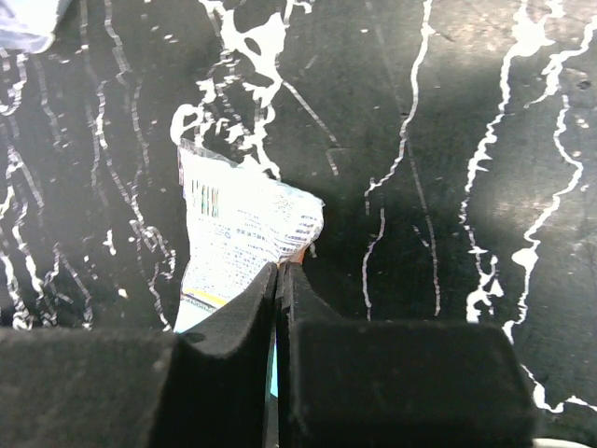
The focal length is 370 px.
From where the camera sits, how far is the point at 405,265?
144mm

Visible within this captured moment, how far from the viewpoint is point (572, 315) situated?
4.89 inches

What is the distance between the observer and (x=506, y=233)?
0.125m

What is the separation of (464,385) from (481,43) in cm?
11.4

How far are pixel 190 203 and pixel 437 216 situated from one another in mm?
109

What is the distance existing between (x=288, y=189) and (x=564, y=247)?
9.9 centimetres

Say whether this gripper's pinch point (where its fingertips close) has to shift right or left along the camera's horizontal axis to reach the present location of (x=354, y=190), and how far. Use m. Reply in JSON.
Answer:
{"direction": "right", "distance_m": 0.030}

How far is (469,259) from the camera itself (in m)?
0.133

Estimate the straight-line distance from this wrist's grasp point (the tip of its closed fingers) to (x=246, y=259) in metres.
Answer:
0.019

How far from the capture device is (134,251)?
0.698 feet

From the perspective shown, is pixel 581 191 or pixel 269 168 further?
pixel 269 168

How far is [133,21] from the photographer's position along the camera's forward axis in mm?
162

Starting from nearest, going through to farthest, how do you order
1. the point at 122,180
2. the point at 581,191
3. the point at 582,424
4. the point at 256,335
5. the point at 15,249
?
the point at 256,335, the point at 581,191, the point at 582,424, the point at 122,180, the point at 15,249

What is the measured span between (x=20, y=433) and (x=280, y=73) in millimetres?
136

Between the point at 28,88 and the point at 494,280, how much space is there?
257mm

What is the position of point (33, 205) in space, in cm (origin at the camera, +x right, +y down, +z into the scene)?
(-17.8, -1.5, 24.3)

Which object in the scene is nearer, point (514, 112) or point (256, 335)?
point (256, 335)

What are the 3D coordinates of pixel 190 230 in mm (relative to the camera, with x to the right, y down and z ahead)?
(-51, 1, 174)

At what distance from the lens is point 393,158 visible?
133 mm

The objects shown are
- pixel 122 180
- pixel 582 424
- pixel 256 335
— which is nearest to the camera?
pixel 256 335

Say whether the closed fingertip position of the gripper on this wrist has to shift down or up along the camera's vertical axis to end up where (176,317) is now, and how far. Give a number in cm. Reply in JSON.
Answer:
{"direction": "down", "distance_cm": 3.6}

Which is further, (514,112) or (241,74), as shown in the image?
(241,74)

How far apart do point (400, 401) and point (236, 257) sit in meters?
0.138

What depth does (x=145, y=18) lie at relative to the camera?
159 millimetres

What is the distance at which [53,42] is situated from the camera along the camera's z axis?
184mm

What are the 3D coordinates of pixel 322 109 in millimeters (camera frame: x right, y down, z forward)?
(9, -44, 139)

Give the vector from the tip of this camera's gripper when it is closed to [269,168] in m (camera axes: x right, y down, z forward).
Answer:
(-0.005, -0.042, 0.007)
